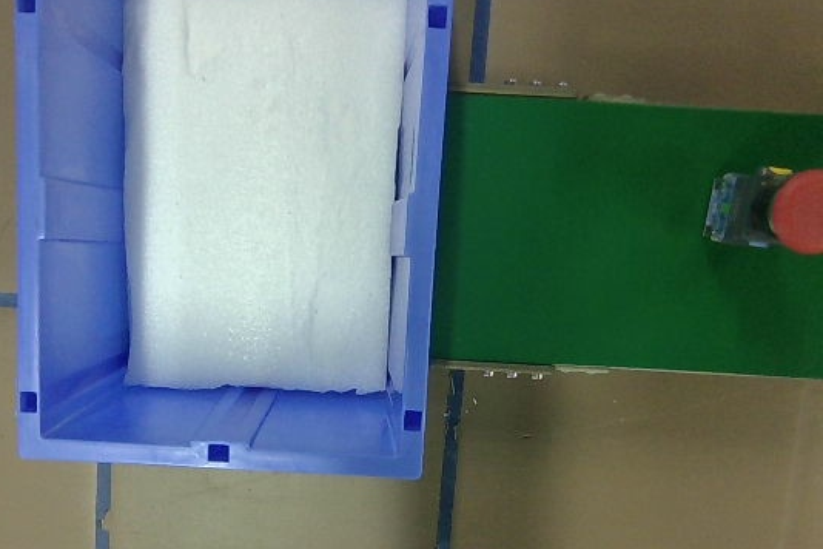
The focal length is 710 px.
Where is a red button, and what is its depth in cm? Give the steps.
Position in the image: (785, 212)
Endpoints: (796, 173), (796, 252)
Size in the image = 252 − 173 = 79 px
Real size ≈ 3.5 cm
Distance = focal length × real size ÷ size in the image = 710 × 3.5 ÷ 79 = 31.5 cm
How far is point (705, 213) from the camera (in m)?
0.40
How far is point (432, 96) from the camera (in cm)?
32.9
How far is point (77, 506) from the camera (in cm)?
49.8
